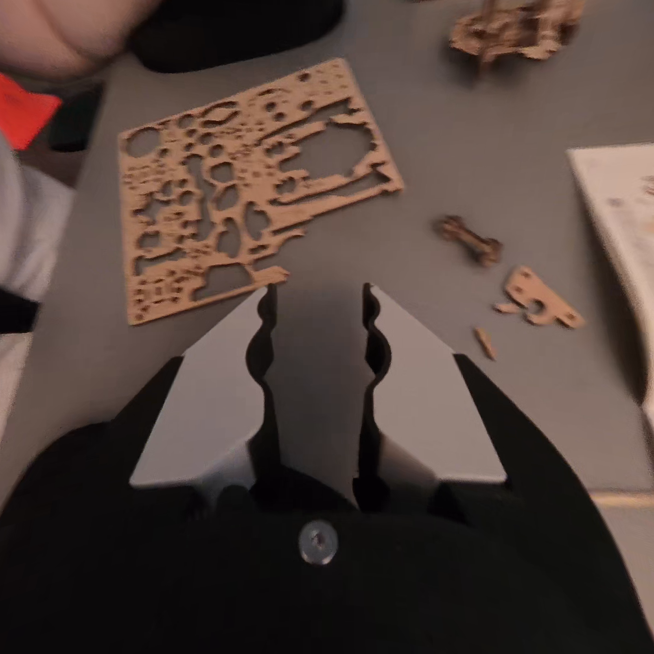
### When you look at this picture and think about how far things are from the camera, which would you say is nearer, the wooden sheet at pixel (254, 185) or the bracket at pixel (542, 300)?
the bracket

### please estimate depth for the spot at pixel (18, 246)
9.3 inches

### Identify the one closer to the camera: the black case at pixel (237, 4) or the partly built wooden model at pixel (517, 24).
the partly built wooden model

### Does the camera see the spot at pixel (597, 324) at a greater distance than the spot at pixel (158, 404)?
yes

